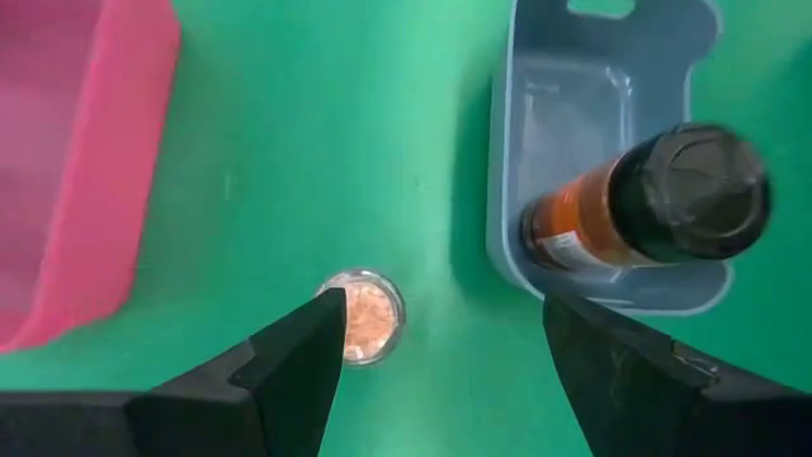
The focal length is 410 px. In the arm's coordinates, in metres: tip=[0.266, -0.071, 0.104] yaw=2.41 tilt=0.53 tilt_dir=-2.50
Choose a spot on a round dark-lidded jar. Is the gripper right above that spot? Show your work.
Round dark-lidded jar: at (647, 202)
Going straight down, the gripper lands at: (404, 304)
Error right in the image ≈ 0.064 m
Error up in the image ≈ 0.031 m
Image right, in the arm's axes = (cos(yaw), sin(yaw)) = (cos(2.41), sin(2.41)) = (-0.744, 0.668)
Image up, in the arm's axes = (-sin(yaw), cos(yaw)) = (-0.668, -0.744)
Move = error right * image right + error up * image up = 0.064 * (-0.744, 0.668) + 0.031 * (-0.668, -0.744) = (-0.068, 0.020) m
Goal = tip + move = (0.266, -0.071) + (-0.068, 0.020) = (0.198, -0.051) m
Length of the move = sqrt((-0.068)^2 + 0.020^2) = 0.071 m
Lined up (within 0.02 m)? 0.071 >= 0.02, so no
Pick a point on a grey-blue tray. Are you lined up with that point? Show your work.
Grey-blue tray: at (533, 151)
Going straight down, the gripper lands at: (404, 304)
Error right in the image ≈ 0.073 m
Error up in the image ≈ 0.085 m
Image right, in the arm's axes = (cos(yaw), sin(yaw)) = (cos(2.41), sin(2.41)) = (-0.744, 0.668)
Image up, in the arm's axes = (-sin(yaw), cos(yaw)) = (-0.668, -0.744)
Move = error right * image right + error up * image up = 0.073 * (-0.744, 0.668) + 0.085 * (-0.668, -0.744) = (-0.111, -0.014) m
Goal = tip + move = (0.266, -0.071) + (-0.111, -0.014) = (0.155, -0.085) m
Length of the move = sqrt((-0.111)^2 + (-0.014)^2) = 0.112 m
Lined up (within 0.02 m)? 0.112 >= 0.02, so no
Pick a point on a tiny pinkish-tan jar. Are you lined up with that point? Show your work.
Tiny pinkish-tan jar: at (364, 315)
Going straight down, the gripper lands at: (404, 304)
Error right in the image ≈ -0.021 m
Error up in the image ≈ -0.005 m
Image right, in the arm's axes = (cos(yaw), sin(yaw)) = (cos(2.41), sin(2.41)) = (-0.744, 0.668)
Image up, in the arm's axes = (-sin(yaw), cos(yaw)) = (-0.668, -0.744)
Move = error right * image right + error up * image up = -0.021 * (-0.744, 0.668) + (-0.005) * (-0.668, -0.744) = (0.019, -0.010) m
Goal = tip + move = (0.266, -0.071) + (0.019, -0.010) = (0.285, -0.081) m
Length of the move = sqrt(0.019^2 + (-0.010)^2) = 0.021 m
Lined up (within 0.02 m)? 0.021 >= 0.02, so no
